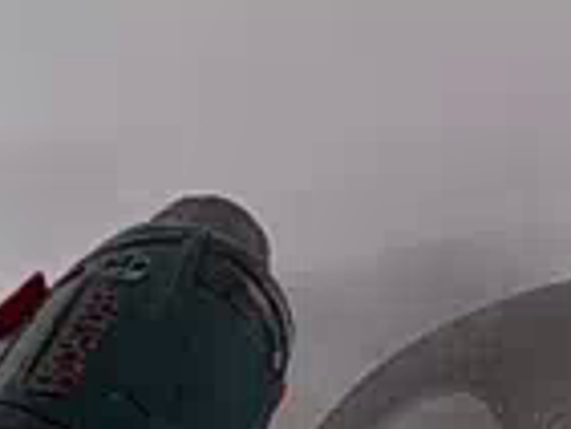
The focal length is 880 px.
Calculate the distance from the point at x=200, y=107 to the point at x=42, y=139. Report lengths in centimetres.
6.0 centimetres
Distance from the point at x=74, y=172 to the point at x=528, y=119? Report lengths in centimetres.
16.9 centimetres
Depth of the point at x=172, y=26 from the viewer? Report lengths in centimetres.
31.3 centimetres
